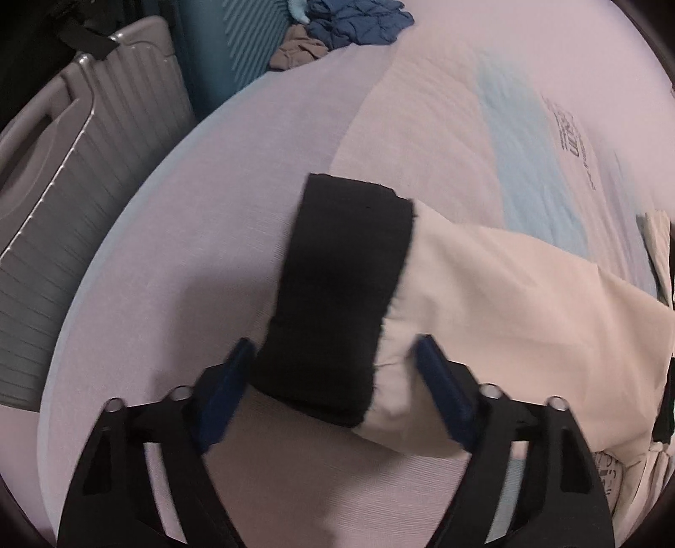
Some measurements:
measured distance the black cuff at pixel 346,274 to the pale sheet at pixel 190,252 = 112 mm
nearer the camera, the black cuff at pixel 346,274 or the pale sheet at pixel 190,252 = the black cuff
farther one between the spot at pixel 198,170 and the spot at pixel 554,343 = the spot at pixel 198,170
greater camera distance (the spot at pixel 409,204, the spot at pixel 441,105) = the spot at pixel 441,105
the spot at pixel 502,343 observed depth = 100 mm
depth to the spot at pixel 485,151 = 219 mm
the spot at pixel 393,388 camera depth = 93 mm
